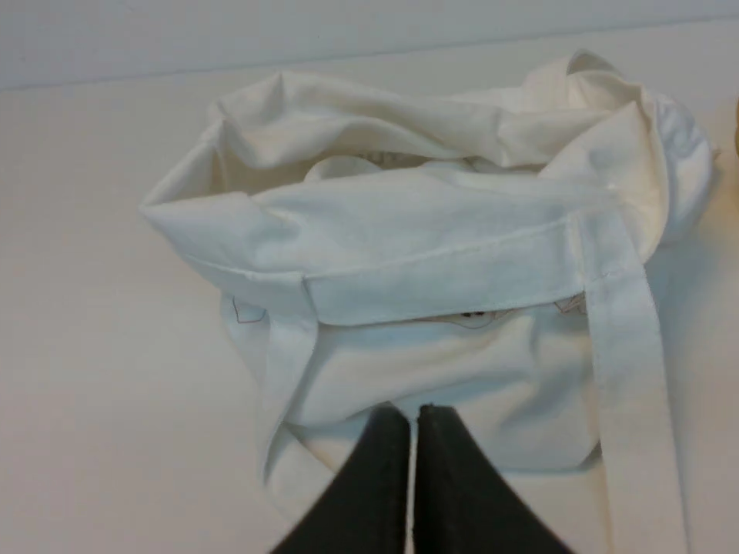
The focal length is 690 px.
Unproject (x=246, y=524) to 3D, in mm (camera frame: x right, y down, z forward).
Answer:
(-46, 92, 260)

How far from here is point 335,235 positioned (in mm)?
251

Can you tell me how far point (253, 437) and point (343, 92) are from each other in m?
0.160

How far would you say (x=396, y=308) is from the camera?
0.863 ft

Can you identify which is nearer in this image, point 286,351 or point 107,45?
point 286,351

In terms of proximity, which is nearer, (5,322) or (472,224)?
(472,224)

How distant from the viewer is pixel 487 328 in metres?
0.274

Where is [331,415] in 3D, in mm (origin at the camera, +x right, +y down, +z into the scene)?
(-15, 55, 278)

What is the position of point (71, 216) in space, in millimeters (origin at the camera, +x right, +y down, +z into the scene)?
(-176, -36, 423)

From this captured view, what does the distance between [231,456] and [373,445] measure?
0.200 metres

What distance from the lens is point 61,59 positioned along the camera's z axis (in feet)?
1.844

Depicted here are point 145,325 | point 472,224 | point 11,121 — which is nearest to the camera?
point 472,224

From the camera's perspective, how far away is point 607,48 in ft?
1.774

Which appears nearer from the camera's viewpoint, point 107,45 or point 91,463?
point 91,463

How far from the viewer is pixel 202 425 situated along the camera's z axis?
0.297 meters

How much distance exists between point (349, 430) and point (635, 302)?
0.126 metres

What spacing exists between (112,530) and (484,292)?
0.165 metres

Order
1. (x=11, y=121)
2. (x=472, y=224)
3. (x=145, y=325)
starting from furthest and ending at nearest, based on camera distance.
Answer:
(x=11, y=121)
(x=145, y=325)
(x=472, y=224)

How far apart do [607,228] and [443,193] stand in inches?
2.55

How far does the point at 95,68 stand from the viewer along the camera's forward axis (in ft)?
1.865

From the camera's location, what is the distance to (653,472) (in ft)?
0.842

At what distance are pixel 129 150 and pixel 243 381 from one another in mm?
236

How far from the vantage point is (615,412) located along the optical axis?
0.872ft
